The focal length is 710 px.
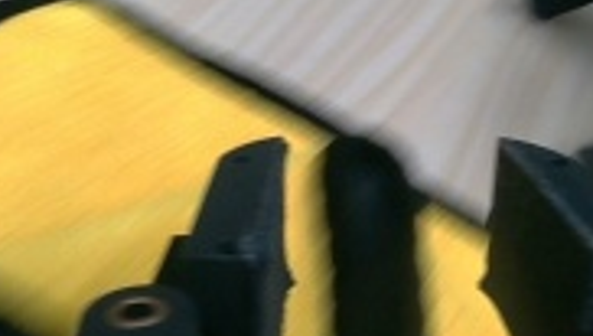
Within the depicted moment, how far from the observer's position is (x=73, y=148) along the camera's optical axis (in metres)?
0.19

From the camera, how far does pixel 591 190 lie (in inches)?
3.30

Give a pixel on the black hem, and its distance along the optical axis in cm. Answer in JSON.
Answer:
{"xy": [366, 249], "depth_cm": 18.2}

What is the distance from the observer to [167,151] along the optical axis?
0.631 ft

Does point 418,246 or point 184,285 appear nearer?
point 184,285

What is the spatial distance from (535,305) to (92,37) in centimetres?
15.8

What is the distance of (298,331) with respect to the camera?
170mm

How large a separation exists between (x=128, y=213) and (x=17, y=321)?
45 mm

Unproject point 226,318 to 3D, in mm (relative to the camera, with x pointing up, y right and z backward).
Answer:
(-16, -7, -75)

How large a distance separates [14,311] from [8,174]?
0.04 meters

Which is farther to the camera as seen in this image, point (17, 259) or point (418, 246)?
point (418, 246)

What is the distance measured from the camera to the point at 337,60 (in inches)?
9.27

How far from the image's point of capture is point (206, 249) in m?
0.07

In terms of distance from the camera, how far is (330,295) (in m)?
0.18

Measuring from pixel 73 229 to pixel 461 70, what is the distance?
144 mm

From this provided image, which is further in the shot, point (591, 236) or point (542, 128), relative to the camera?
point (542, 128)

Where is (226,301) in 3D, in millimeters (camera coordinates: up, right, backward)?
(-14, -7, -74)

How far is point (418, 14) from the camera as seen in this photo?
0.857 ft
